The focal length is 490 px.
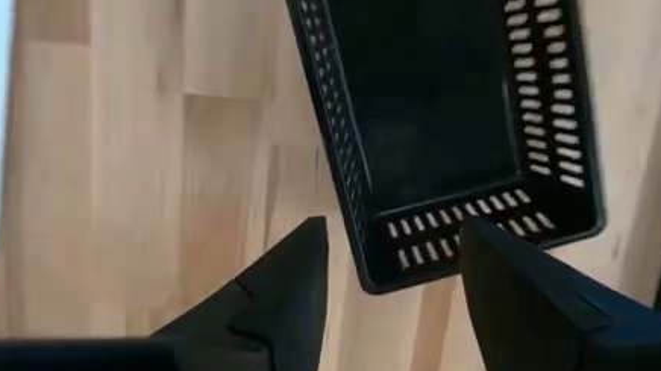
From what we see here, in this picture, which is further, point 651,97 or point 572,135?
point 651,97

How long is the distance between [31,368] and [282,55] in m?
0.217

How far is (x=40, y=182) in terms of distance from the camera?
0.822ft

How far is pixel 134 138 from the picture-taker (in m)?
0.247

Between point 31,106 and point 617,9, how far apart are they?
0.974ft

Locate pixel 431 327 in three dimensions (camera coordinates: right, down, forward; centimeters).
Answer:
(5.9, 8.2, 28.8)

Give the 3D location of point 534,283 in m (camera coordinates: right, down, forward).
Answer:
(0.030, 0.015, 0.073)

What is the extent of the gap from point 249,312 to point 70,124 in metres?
0.218

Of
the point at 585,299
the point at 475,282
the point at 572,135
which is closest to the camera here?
the point at 585,299

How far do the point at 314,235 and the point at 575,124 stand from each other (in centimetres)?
16.9

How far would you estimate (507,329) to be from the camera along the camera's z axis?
0.082m

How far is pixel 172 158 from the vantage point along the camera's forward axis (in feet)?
0.822

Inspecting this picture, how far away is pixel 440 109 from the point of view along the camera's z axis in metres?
0.249

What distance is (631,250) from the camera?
11.01 inches

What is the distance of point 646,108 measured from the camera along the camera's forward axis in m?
0.255

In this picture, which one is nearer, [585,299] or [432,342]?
[585,299]

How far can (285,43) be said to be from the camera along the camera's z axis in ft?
0.777

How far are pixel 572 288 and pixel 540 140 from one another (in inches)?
7.37

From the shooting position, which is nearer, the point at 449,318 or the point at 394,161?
the point at 394,161

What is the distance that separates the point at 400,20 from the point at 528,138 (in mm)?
90

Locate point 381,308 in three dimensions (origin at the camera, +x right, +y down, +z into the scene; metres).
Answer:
(0.029, 0.069, 0.282)

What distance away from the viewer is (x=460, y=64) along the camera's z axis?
0.796 feet

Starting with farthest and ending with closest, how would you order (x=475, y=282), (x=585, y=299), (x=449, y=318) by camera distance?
1. (x=449, y=318)
2. (x=475, y=282)
3. (x=585, y=299)
